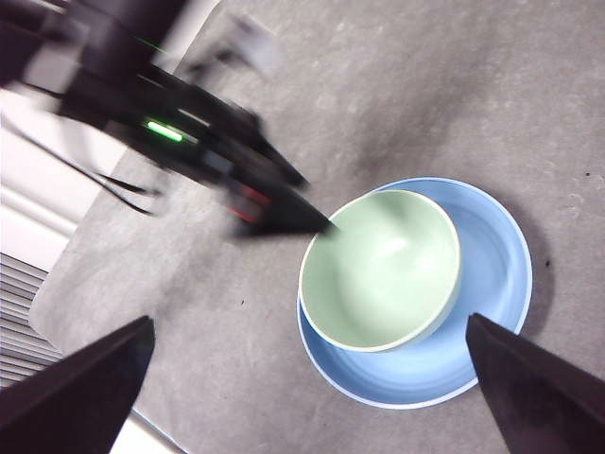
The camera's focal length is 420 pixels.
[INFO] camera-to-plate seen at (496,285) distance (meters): 0.330
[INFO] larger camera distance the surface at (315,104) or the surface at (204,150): surface at (315,104)
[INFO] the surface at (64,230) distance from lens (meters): 1.394
